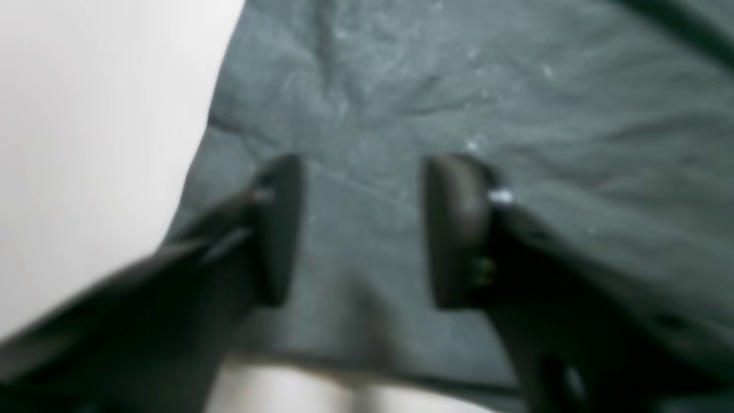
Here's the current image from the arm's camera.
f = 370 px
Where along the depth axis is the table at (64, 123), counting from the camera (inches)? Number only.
6.8
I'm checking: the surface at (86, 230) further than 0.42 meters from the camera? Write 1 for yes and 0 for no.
0
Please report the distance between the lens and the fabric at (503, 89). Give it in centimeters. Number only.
18.4
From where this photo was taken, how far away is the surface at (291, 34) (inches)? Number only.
7.0
